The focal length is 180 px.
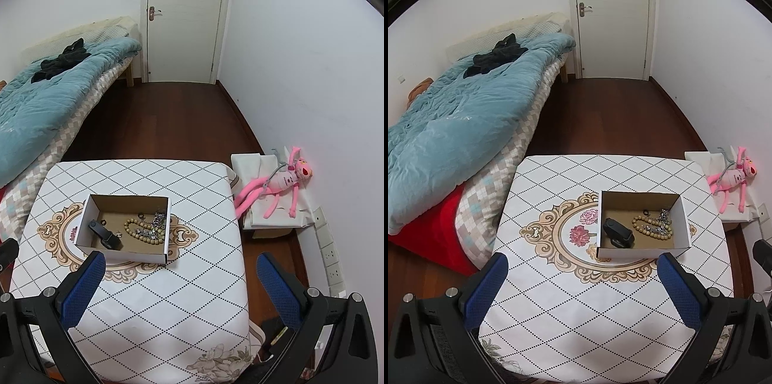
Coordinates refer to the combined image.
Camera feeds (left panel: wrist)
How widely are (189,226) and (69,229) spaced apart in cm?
29.5

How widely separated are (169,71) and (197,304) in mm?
2357

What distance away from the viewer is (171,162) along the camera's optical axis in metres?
0.524

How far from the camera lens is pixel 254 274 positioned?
0.781 metres

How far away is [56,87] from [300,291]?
988mm

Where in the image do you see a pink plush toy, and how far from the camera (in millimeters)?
[280,183], 790 millimeters

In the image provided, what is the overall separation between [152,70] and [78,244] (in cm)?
225.0

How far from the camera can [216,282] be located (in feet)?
1.114

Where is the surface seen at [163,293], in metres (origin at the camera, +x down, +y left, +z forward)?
(0.200, 0.053, 0.316)

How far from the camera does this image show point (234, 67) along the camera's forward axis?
1.493 metres

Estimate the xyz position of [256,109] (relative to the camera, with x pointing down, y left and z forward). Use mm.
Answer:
(-622, -494, 1217)

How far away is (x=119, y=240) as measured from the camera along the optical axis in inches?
13.84

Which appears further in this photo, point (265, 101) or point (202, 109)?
point (202, 109)

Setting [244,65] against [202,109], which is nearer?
[244,65]

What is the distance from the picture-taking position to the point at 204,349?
25.2cm

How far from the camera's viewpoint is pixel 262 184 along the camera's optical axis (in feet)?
2.723

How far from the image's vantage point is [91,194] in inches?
13.81
